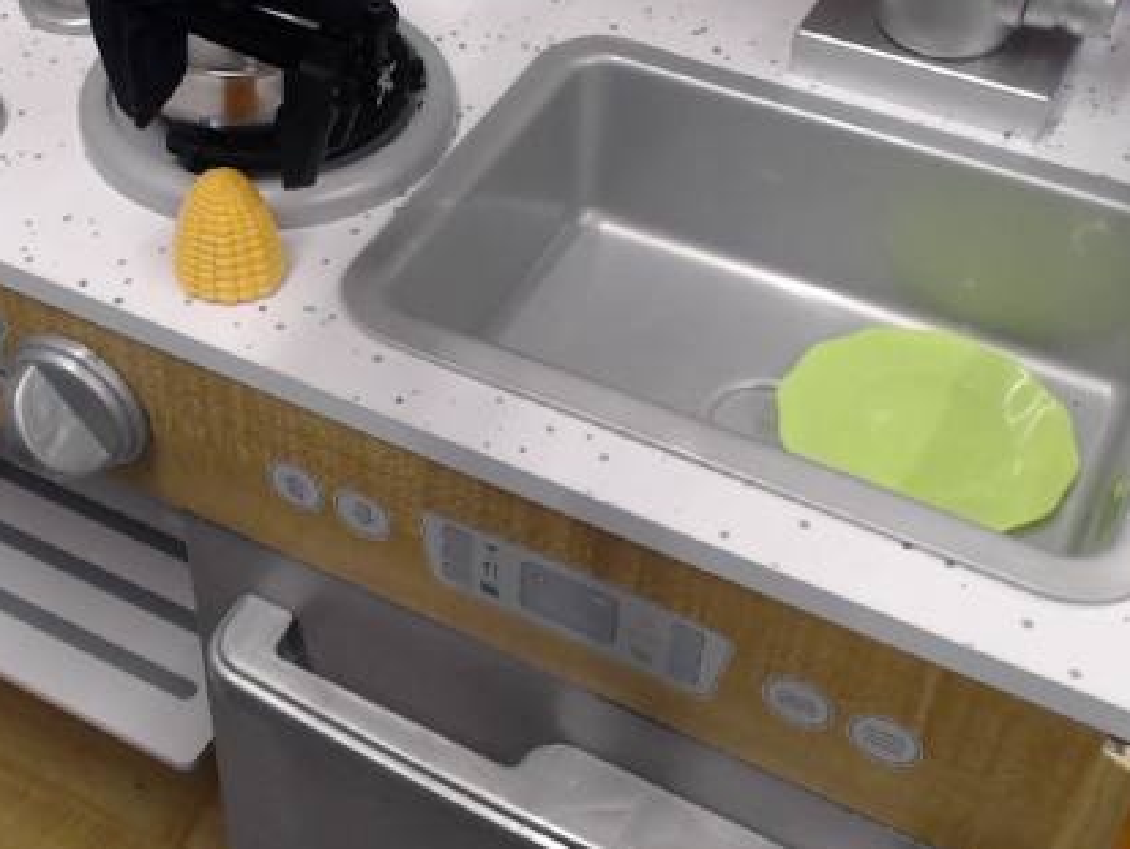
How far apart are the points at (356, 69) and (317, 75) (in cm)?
1.3
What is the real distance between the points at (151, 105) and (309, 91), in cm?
7.3
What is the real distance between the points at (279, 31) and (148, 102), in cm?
6.0
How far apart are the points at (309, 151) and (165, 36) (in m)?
0.062
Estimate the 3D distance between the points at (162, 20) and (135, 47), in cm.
1.2
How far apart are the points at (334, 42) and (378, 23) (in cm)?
1.6
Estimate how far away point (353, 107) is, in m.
0.504
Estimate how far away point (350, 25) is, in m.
0.456
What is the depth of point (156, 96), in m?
0.522
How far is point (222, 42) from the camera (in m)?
0.486
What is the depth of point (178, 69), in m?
0.529
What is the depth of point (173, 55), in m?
0.521
